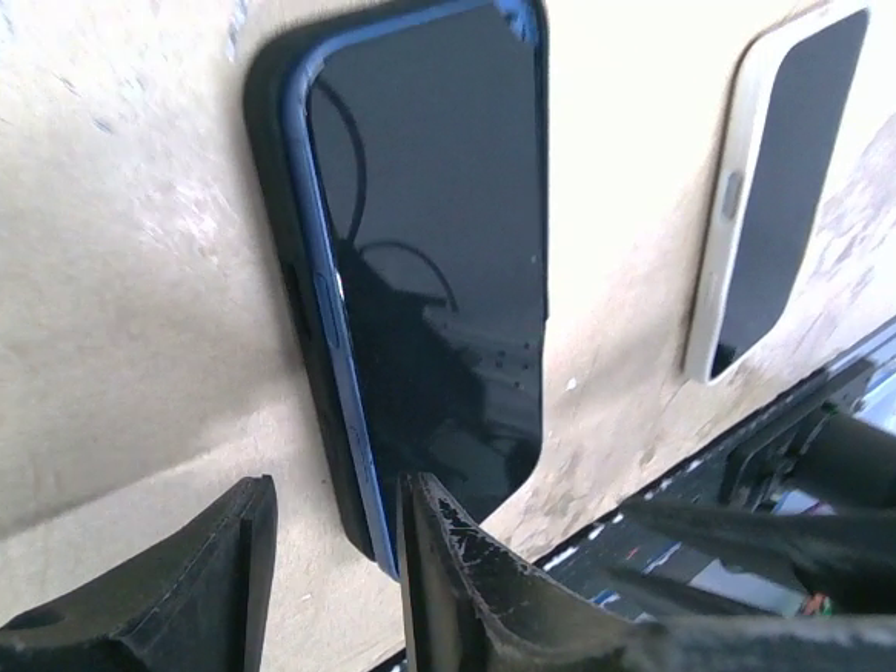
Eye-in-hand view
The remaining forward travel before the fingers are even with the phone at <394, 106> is 48 millimetres.
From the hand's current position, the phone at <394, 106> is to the right.
